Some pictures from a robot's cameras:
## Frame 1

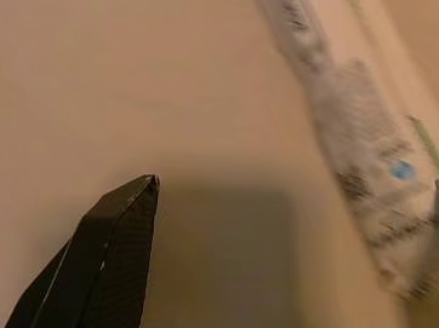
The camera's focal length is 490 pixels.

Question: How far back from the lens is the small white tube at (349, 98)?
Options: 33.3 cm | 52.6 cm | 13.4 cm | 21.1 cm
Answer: 13.4 cm

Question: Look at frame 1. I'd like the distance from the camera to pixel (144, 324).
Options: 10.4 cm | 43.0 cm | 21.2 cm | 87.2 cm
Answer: 10.4 cm

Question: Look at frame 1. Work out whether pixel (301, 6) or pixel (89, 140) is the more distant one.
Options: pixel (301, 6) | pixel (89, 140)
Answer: pixel (301, 6)

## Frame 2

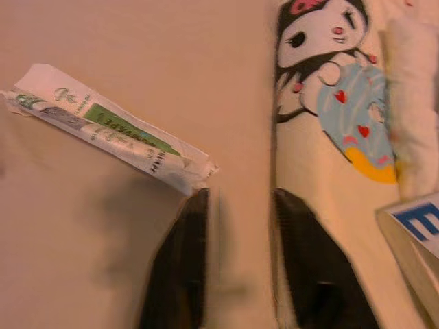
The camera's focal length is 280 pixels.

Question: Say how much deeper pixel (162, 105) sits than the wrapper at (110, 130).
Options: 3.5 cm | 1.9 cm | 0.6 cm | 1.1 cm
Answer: 3.5 cm

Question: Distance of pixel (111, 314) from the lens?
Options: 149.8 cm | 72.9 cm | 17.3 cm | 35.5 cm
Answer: 17.3 cm

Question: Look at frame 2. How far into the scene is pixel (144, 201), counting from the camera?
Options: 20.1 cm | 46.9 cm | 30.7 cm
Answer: 20.1 cm

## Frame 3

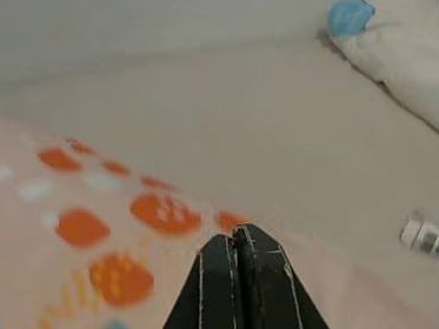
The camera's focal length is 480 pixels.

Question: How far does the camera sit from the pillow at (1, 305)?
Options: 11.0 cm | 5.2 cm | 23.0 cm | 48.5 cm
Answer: 23.0 cm

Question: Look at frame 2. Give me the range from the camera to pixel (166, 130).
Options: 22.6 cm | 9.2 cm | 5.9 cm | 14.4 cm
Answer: 22.6 cm

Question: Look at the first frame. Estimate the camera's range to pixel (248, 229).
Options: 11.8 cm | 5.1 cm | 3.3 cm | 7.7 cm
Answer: 11.8 cm

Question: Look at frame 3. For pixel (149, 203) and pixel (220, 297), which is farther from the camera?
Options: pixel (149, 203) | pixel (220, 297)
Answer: pixel (149, 203)

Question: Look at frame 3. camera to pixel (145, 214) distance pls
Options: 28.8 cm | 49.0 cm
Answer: 28.8 cm

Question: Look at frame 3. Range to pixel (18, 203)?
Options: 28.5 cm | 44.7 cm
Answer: 28.5 cm

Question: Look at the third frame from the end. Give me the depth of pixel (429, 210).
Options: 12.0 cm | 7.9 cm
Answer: 12.0 cm

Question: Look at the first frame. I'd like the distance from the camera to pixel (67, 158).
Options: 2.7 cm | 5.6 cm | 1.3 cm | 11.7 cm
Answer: 11.7 cm

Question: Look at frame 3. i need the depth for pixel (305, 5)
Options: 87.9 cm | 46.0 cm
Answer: 87.9 cm

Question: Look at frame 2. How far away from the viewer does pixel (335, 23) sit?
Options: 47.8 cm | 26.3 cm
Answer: 26.3 cm

